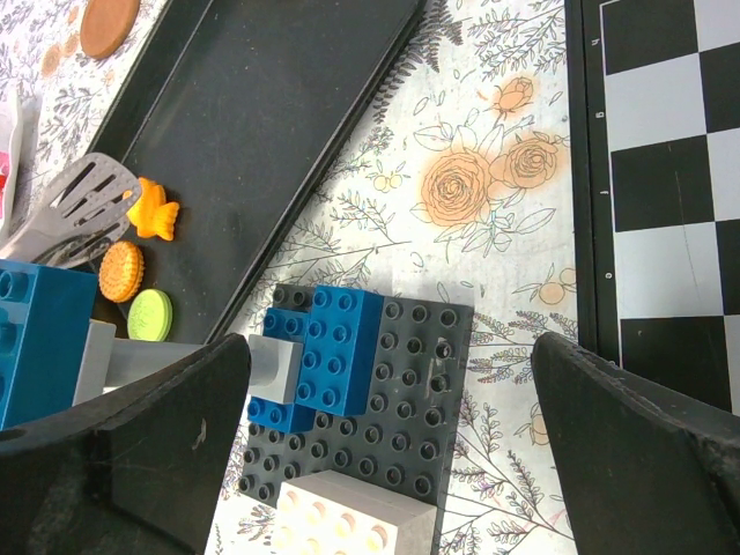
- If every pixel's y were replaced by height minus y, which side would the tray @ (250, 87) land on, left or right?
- left
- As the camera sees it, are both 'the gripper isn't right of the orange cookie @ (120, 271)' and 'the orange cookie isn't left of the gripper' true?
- no
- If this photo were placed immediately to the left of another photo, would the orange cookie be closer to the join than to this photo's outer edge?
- no
